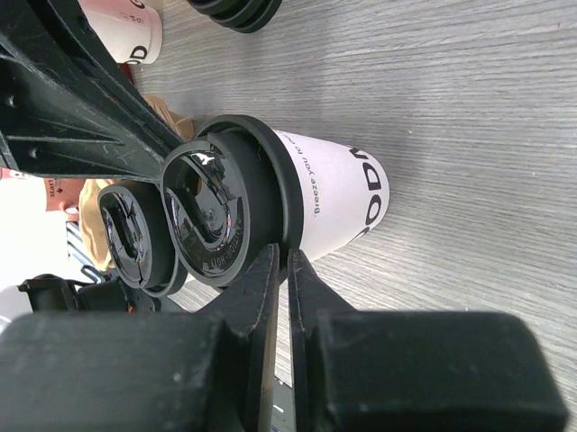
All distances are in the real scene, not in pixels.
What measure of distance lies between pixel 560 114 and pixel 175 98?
1.158 feet

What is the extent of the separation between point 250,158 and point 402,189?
4.68 inches

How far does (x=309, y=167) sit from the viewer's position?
0.531 ft

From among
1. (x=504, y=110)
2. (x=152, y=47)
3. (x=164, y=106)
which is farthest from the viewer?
(x=152, y=47)

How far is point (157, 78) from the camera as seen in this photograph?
0.41 m

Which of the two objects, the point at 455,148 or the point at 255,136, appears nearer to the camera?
the point at 255,136

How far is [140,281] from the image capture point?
0.733 ft

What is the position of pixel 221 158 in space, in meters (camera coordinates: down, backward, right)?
(-0.023, -0.145, -0.028)

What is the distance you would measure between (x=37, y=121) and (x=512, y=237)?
0.801 feet

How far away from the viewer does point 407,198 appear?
0.730 ft

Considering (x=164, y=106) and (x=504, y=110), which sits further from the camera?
(x=164, y=106)

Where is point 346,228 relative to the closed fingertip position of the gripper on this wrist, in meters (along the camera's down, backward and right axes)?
(-0.011, -0.038, 0.033)

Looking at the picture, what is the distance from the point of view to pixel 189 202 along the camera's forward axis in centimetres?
16.4

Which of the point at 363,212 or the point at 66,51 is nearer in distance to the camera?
the point at 66,51

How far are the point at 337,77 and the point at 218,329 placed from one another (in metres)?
0.24

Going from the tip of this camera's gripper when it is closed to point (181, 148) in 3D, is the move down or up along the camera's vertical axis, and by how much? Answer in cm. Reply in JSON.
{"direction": "up", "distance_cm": 4.8}

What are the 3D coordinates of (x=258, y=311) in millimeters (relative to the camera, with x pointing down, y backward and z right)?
(22, -80, -7)

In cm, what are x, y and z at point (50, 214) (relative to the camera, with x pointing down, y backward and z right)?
(-0.2, -72.9, -49.9)

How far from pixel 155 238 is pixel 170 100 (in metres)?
0.25

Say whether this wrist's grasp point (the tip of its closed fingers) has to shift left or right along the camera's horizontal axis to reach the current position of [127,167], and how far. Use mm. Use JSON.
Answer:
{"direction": "left", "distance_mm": 84}

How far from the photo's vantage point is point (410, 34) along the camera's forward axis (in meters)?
0.21

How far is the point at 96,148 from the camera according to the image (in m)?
0.18

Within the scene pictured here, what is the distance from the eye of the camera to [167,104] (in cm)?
40.6

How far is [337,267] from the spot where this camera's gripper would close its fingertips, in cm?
12.7

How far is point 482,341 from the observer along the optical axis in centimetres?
3.3

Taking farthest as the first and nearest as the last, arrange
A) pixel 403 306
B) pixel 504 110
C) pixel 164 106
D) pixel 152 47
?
pixel 152 47, pixel 164 106, pixel 403 306, pixel 504 110
